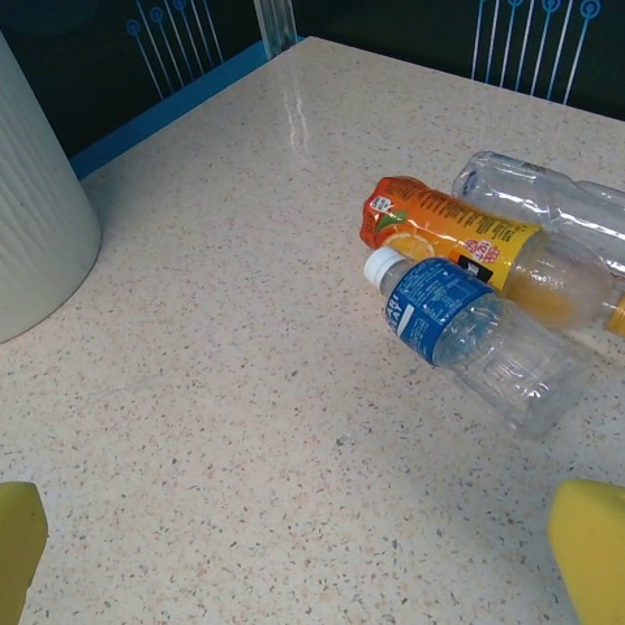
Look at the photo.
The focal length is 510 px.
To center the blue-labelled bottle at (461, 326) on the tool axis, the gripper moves 10.4 cm to the right and 6.9 cm down.
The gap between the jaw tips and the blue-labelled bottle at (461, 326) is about 24.2 cm.
